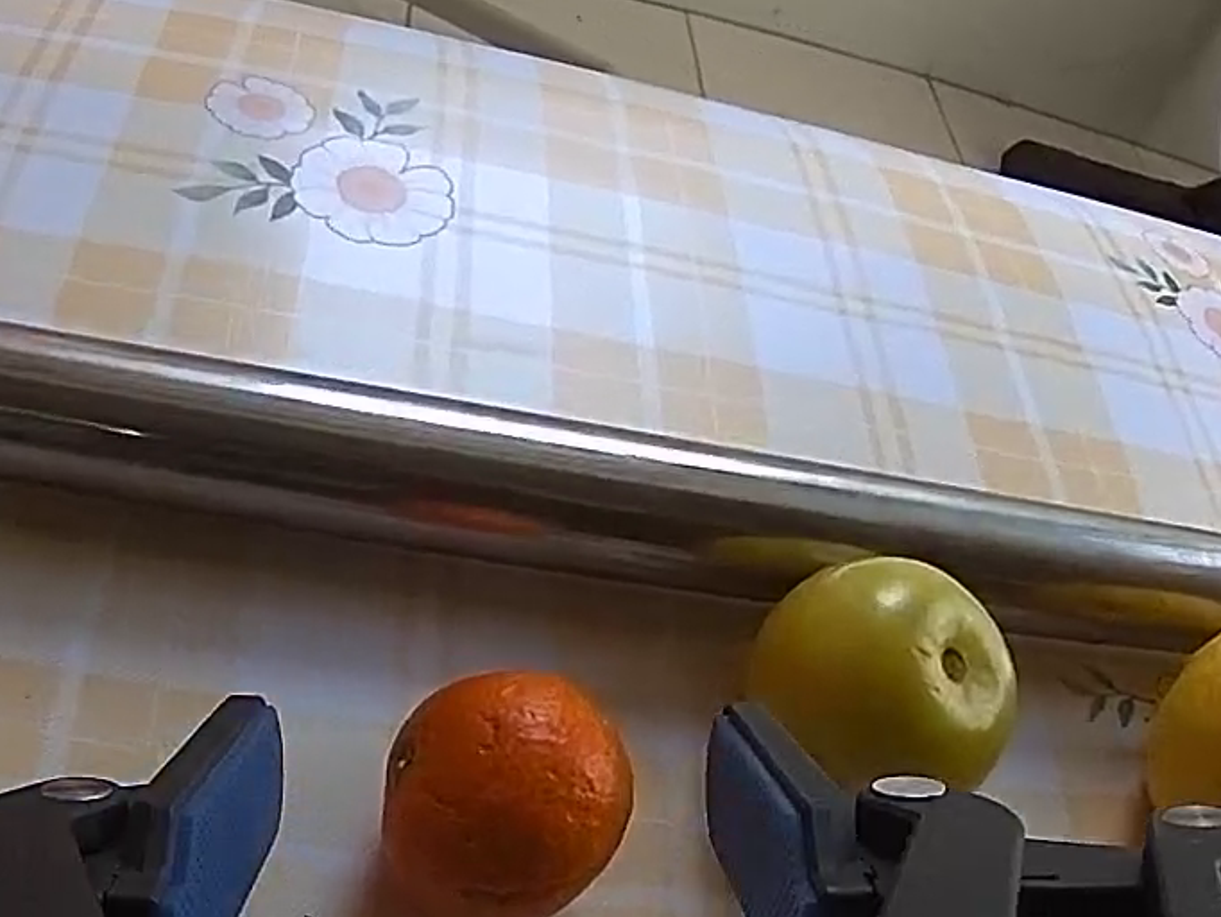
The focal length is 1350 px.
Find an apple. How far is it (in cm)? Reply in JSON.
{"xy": [885, 668], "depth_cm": 20.4}
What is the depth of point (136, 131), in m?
0.311
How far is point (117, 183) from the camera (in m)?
0.295
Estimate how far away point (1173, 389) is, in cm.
34.7
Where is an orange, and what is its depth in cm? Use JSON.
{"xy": [507, 781], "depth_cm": 18.3}
